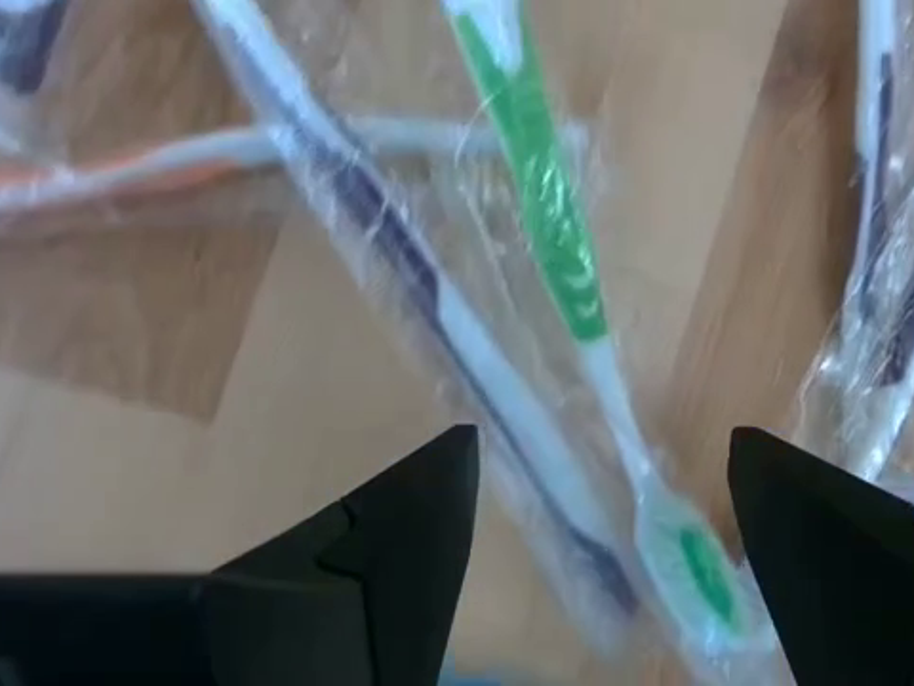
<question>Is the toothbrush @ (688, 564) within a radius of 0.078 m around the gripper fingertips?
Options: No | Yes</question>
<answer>Yes</answer>
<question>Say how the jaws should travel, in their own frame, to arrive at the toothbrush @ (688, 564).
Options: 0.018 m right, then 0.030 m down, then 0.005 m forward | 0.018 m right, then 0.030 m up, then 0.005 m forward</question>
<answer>0.018 m right, then 0.030 m down, then 0.005 m forward</answer>
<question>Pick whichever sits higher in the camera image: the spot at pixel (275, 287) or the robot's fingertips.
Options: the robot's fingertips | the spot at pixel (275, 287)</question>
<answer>the spot at pixel (275, 287)</answer>
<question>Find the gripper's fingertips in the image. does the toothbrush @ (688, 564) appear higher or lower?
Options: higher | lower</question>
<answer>lower</answer>
